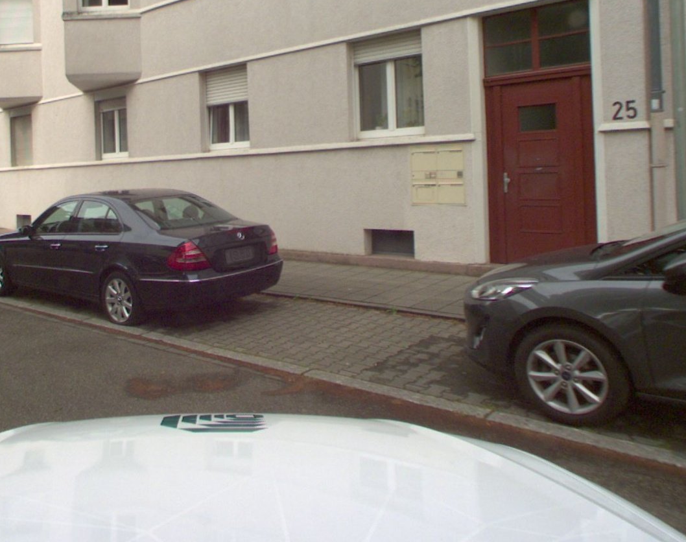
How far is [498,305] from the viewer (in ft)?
15.0

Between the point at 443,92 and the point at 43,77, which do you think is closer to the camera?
the point at 443,92

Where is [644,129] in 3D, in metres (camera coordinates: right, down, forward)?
(3.18, -1.58, 7.63)

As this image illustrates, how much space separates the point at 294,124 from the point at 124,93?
14.8 ft

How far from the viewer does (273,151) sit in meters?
10.4

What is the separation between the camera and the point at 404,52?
9.07m

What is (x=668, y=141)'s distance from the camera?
759cm

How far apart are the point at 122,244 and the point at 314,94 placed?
4.51 meters

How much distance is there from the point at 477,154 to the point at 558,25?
3271mm

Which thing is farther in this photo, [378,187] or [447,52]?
[378,187]

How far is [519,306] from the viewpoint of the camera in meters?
4.43

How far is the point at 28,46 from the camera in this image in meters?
13.8

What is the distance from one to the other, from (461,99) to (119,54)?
712 centimetres

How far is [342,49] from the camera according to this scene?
9.45m

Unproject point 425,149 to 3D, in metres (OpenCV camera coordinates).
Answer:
(1.07, -1.67, 8.96)

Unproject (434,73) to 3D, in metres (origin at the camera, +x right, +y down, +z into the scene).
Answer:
(1.20, -2.66, 8.76)

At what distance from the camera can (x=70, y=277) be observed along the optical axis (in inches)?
283

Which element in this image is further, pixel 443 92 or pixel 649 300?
pixel 443 92

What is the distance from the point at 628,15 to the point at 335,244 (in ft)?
15.6

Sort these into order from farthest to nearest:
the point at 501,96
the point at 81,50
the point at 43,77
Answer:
the point at 43,77 > the point at 81,50 > the point at 501,96

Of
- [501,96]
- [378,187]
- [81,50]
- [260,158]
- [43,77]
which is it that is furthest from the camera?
[43,77]

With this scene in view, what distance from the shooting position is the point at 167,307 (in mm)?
6403

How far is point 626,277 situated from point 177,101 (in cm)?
932
